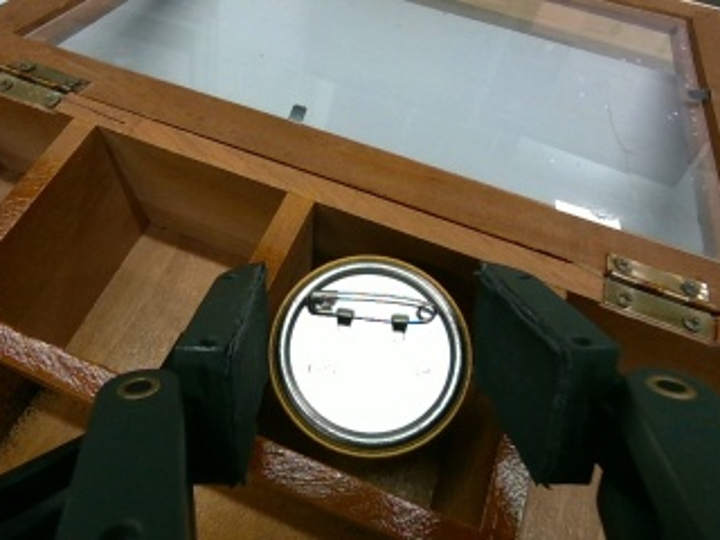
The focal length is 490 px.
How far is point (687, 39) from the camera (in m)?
0.219
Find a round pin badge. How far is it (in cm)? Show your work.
Position in the image: (370, 356)
Edge pixels: (271, 356), (471, 356)
Span in the image = 471 - 271 = 200 px
Real span ≈ 3.7 cm
Distance from the camera = focal length × real span / span in the image = 490 × 3.7 / 200 = 9.1 cm
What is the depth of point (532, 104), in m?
0.202
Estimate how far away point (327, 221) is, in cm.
12.8
